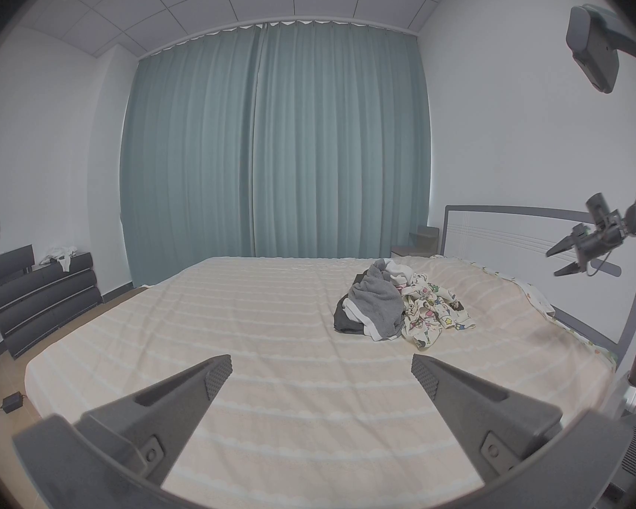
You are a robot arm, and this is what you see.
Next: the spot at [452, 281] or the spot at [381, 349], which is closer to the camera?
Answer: The spot at [381, 349]
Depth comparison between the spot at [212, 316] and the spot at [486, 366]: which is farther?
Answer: The spot at [212, 316]
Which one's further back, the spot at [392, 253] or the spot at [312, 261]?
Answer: The spot at [392, 253]
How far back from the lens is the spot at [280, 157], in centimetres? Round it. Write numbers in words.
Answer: One hundred fifty-six centimetres
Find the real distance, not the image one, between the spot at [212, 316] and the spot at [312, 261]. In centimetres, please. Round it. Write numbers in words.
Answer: Eighty-eight centimetres
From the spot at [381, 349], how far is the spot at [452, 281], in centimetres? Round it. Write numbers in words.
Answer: Fifty-nine centimetres
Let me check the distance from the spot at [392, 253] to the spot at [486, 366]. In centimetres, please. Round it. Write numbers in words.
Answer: One hundred fifty-five centimetres
